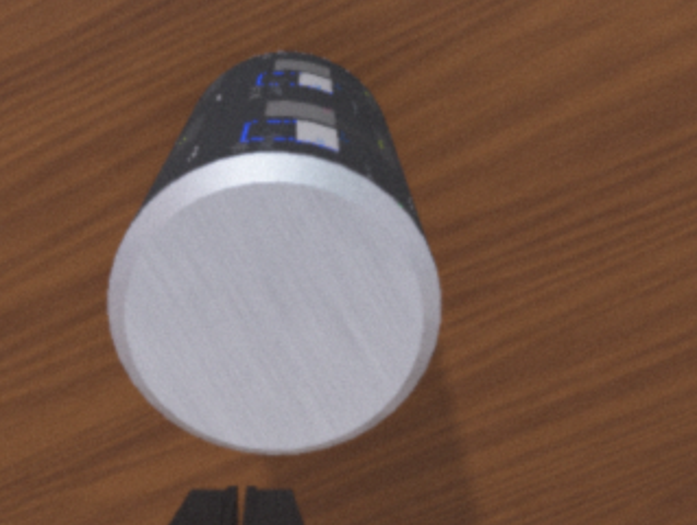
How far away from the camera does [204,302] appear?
16.8 centimetres

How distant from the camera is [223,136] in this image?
0.178 m

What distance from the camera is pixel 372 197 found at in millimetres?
163

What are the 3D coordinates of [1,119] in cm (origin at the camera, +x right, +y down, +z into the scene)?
(-11.1, -4.6, 27.4)

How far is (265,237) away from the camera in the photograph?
163mm

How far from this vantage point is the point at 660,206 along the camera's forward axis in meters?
0.295

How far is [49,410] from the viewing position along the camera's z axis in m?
0.316

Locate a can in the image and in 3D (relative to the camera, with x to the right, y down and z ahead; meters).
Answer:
(278, 265), at (-0.013, 0.001, 0.165)

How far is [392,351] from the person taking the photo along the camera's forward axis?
6.83 inches

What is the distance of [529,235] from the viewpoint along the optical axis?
0.975ft
